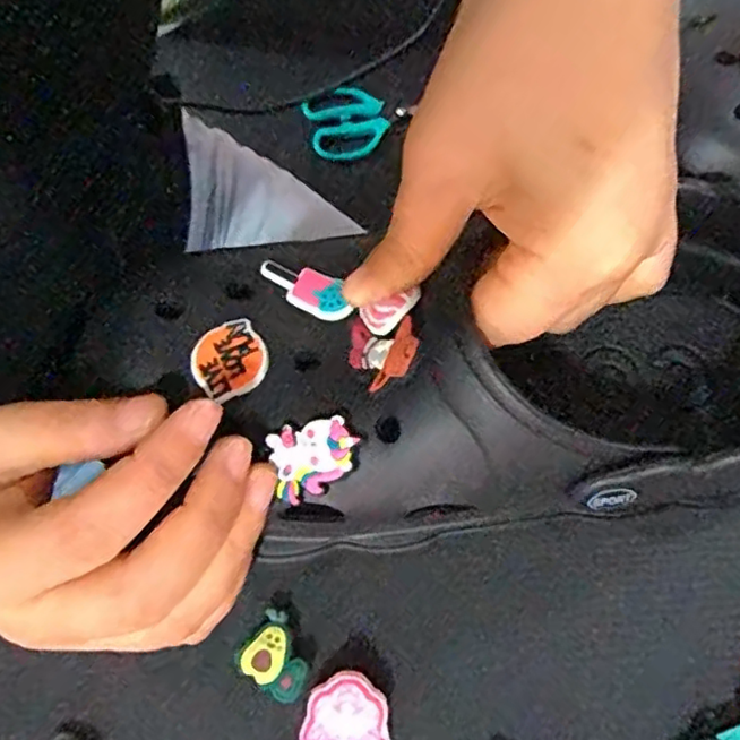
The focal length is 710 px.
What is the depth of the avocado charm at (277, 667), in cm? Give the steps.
Opposite edges: (243, 645), (302, 691)
Real size ≈ 2.6 cm
Size in the image = √((302 - 243)² + (691 - 645)²) = 75 px
Depth = focal length · real size / size in the image = 710 · 2.6 / 75 = 24.6 cm
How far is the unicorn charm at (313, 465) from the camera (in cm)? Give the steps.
Opposite edges: (268, 460), (361, 441)
Real size ≈ 2.8 cm
Size in the image = √((361 - 268)² + (460 - 441)²) = 95 px
Depth = focal length · real size / size in the image = 710 · 2.8 / 95 = 20.9 cm
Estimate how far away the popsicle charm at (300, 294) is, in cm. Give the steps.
Opposite edges: (260, 273), (353, 308)
Real size ≈ 3.2 cm
Size in the image = √((353 - 260)² + (308 - 273)²) = 99 px
Depth = focal length · real size / size in the image = 710 · 3.2 / 99 = 22.9 cm
